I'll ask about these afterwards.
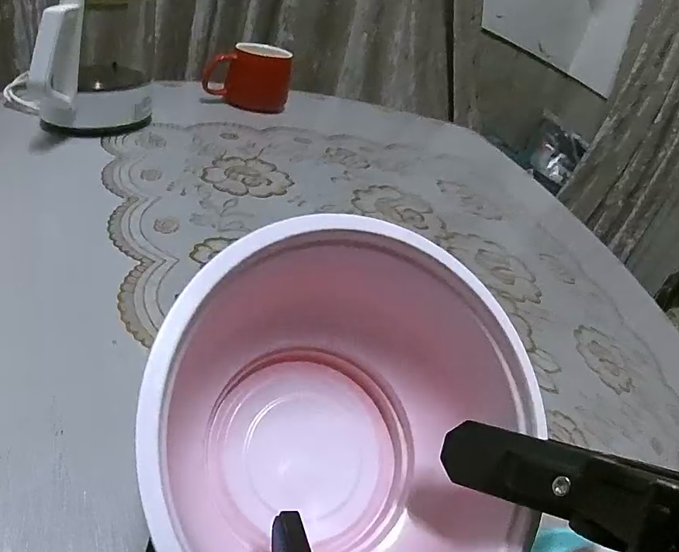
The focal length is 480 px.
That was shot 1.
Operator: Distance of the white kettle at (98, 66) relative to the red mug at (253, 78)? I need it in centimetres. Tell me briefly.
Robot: 22.1 cm or so.
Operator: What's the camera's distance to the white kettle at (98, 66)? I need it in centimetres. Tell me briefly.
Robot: It's 43.6 cm away.
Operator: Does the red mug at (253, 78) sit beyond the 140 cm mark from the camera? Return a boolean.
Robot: False
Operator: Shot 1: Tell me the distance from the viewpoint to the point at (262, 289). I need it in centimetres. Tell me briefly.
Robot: Roughly 12.8 cm from the viewpoint.
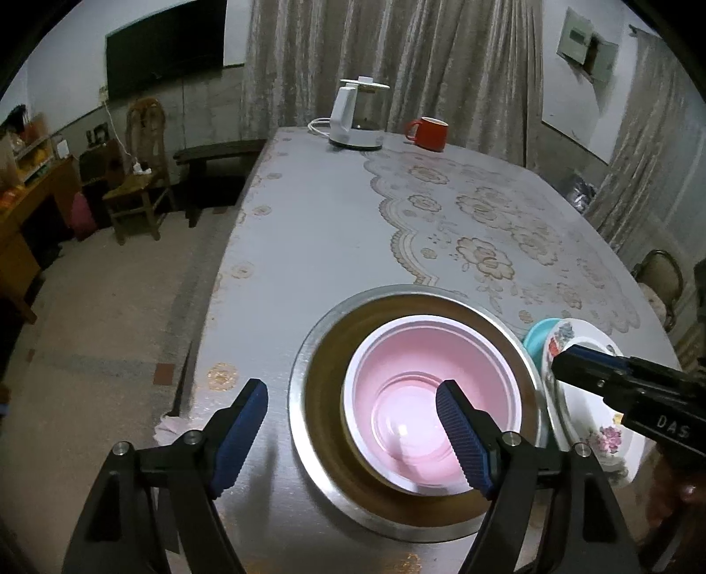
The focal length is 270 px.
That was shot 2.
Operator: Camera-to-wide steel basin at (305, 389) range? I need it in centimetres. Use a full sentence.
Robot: The camera is 14.7 cm from the wide steel basin at (305, 389).
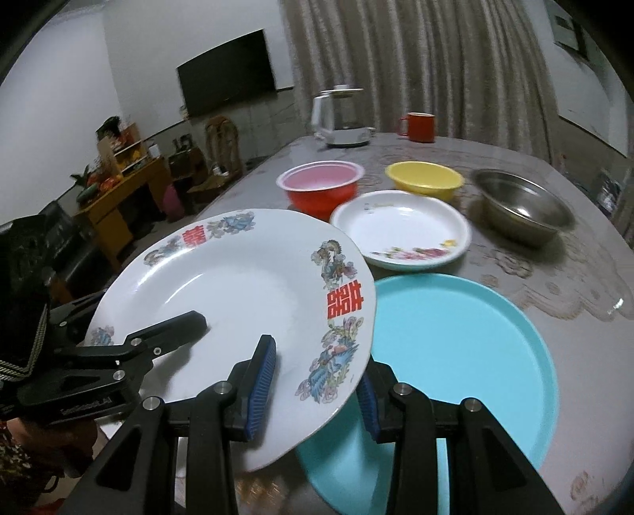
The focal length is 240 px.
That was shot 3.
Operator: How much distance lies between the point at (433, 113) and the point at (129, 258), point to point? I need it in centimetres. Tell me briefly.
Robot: Roughly 308.8 cm in a straight line.
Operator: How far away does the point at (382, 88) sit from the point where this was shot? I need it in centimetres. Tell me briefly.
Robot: It's 131.2 cm away.
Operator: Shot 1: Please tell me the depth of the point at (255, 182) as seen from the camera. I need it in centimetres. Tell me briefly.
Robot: The point at (255, 182) sits about 45.4 cm away.
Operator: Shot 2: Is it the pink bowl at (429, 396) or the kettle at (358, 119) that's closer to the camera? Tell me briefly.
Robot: It looks like the pink bowl is nearer.
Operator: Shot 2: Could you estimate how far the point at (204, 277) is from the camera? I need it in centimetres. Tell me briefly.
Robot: 132.0 cm, roughly.
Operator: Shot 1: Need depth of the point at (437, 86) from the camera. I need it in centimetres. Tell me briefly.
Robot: It's 180.3 cm away.
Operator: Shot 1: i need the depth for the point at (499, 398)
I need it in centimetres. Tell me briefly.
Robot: Somewhere near 14.2 cm.
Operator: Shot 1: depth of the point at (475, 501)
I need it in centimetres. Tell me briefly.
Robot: 13.3 cm.
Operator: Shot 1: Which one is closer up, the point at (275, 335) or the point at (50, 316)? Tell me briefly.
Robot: The point at (275, 335) is nearer.
